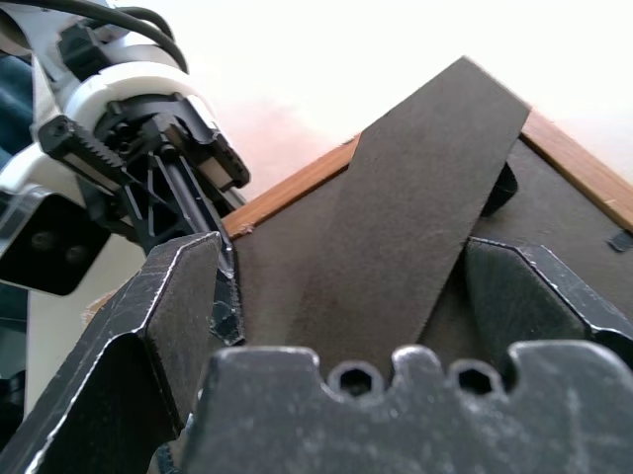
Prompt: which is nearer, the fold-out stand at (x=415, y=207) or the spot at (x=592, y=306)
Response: spot at (x=592, y=306)

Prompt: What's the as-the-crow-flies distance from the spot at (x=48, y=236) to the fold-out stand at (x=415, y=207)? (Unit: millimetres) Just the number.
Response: 140

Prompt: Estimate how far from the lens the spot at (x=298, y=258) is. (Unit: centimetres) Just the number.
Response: 12

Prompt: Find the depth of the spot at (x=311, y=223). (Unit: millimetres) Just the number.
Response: 124

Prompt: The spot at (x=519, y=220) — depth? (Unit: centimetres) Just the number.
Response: 12

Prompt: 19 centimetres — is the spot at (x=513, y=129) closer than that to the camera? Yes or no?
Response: yes

